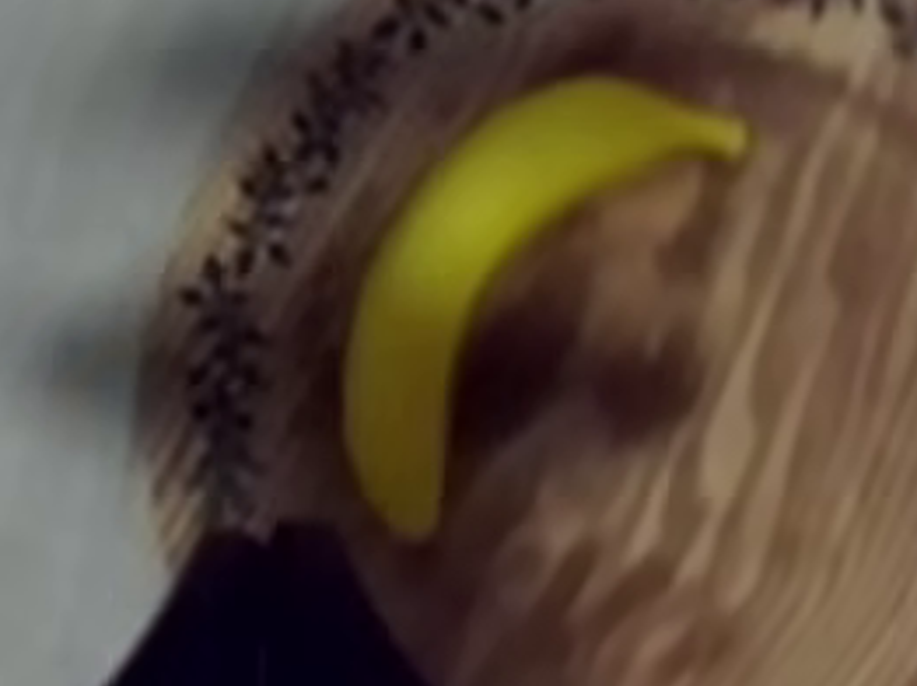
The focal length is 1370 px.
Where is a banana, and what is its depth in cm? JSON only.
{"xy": [582, 134], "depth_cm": 35.7}
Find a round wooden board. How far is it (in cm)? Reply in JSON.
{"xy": [771, 603], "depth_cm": 36.3}
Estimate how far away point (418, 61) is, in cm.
39.0
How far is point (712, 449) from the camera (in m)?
0.37
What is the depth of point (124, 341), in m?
0.41
